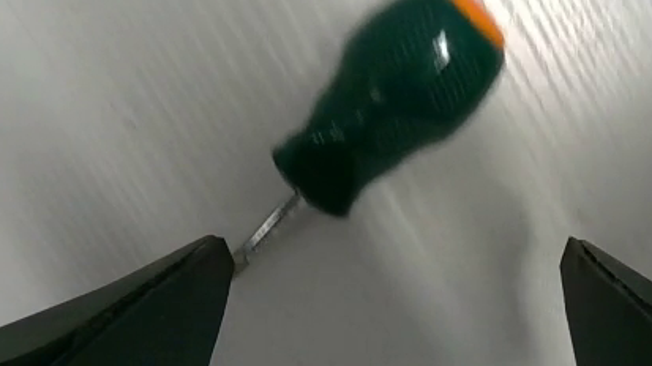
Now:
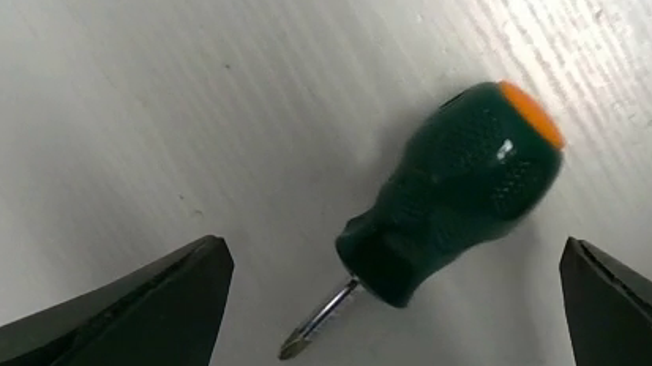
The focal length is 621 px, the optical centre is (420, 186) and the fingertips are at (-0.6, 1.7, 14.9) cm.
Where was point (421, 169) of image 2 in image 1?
[358, 72]
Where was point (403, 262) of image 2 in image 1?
[342, 170]
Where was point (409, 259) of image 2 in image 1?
[349, 167]
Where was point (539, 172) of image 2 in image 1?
[478, 70]
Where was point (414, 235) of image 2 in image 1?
[352, 142]
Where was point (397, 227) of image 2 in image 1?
[335, 136]
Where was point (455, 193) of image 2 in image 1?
[393, 95]
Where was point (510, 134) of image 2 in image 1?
[450, 31]
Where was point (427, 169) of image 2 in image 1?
[364, 72]
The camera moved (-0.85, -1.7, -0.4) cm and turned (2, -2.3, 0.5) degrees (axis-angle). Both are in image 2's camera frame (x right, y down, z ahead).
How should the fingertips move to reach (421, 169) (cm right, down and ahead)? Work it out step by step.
In image 1: (358, 72)
Lens distortion: small
Without the rotation = (358, 72) rotated by (-2, 2.3, -0.5) degrees = (382, 95)
Shift in y = 95 - 169 = -74 px
Pixels from centre = 95 - 186 = -91 px
Depth = (focal length · move down - pixels from centre · move ahead) / shift = (621 · (-1.7) - (-91) · (-0.4)) / (-74) = (-1055.7 - 36.4) / (-74) = -1092.1 / (-74) = 14.8 cm
Right of the camera = (x - centre x) · depth / focal length = (421 - 420) · 14.8 / 621 = 0.0 cm
Down from the camera = (y - centre y) · depth / focal length = (169 - 186) · 14.8 / 621 = -0.4 cm
Offset = (right, down, depth) - fingertips = (0.0, -0.4, 14.8) - (-0.6, 1.7, 14.9) = (0.6, -2.1, -0.1) cm
Between the fingers? no
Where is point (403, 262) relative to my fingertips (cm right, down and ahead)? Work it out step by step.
In image 1: (342, 170)
Lens distortion: small
Without the rotation = (342, 170) rotated by (-2, 2.3, -0.5) degrees = (367, 192)
Shift in y = 192 - 262 = -70 px
Pixels from centre = 192 - 186 = 6 px
Depth = (focal length · move down - pixels from centre · move ahead) / shift = (621 · (-1.7) - 6 · (-0.4)) / (-70) = (-1055.7 - (-2.4)) / (-70) = -1053.3 / (-70) = 15.0 cm
Right of the camera = (x - centre x) · depth / focal length = (403 - 420) · 15.0 / 621 = -0.4 cm
Down from the camera = (y - centre y) · depth / focal length = (262 - 186) · 15.0 / 621 = 1.8 cm
Offset = (right, down, depth) - fingertips = (-0.4, 1.8, 15.0) - (-0.6, 1.7, 14.9) = (0.2, 0.1, 0.1) cm
Between the fingers? yes
